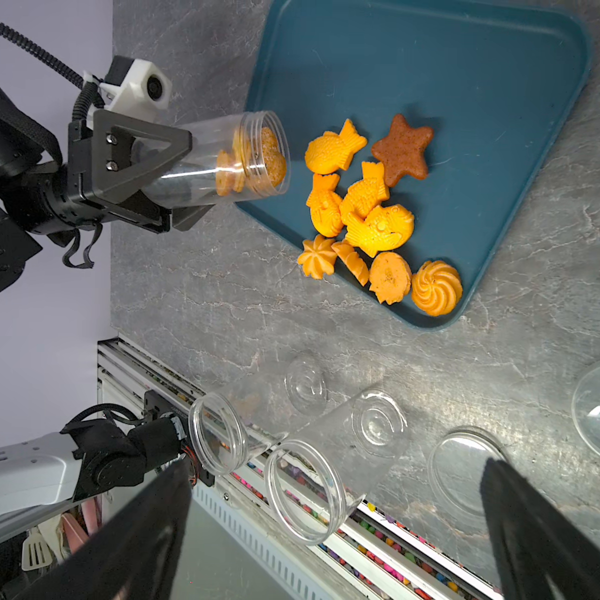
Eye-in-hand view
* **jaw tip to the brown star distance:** 241 millimetres.
